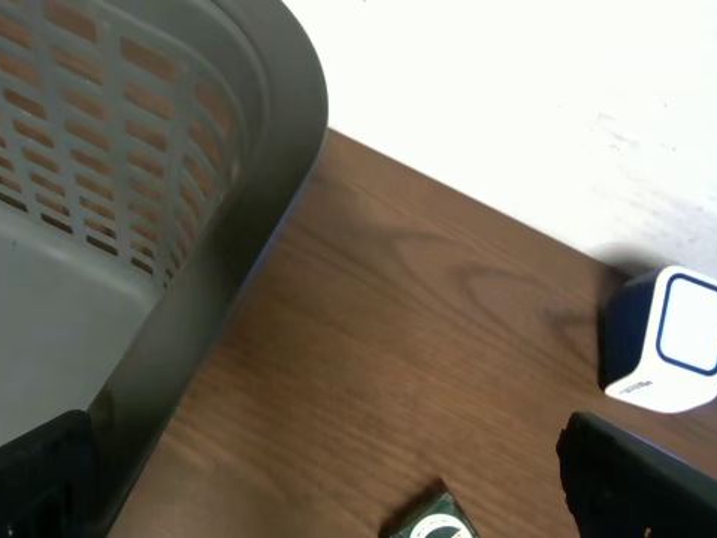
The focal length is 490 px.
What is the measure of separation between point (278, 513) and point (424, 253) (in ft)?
0.897

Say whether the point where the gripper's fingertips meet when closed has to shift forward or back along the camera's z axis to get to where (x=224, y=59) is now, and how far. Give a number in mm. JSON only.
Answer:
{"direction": "forward", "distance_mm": 73}

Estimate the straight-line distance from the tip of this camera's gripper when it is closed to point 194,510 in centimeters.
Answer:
30.0

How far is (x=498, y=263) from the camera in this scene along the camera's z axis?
521 mm

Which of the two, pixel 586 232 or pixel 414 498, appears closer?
pixel 414 498

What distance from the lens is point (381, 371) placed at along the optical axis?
429 millimetres

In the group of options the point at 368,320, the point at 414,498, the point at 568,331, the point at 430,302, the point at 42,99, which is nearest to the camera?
the point at 42,99

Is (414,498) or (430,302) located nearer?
(414,498)

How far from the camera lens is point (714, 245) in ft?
1.662

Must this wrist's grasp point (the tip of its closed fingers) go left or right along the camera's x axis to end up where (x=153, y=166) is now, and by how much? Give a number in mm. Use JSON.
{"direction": "left", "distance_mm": 97}

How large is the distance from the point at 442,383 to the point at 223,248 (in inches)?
13.82

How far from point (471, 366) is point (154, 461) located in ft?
0.930

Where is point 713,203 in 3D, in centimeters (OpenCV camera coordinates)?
(32.4, -6.0, 46.7)

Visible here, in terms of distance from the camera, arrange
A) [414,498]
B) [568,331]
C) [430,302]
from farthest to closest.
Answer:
[568,331] > [430,302] > [414,498]

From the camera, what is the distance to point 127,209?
0.287 metres

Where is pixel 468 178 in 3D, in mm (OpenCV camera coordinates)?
(117, -97, 531)

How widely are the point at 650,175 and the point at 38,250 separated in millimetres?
530

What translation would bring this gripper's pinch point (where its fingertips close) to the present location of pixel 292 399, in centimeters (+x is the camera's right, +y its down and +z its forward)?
(-4.7, 7.3, 29.8)

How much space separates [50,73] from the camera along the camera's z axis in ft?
0.703

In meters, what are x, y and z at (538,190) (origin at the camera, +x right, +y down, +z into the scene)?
(0.185, -0.081, 0.517)

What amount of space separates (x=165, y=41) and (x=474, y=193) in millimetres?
420

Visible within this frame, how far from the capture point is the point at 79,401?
0.332m

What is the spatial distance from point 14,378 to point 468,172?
448mm

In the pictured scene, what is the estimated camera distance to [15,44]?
207mm

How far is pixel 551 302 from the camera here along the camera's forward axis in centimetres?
52.3

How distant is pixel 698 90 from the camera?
385 mm

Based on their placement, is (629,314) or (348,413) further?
(629,314)
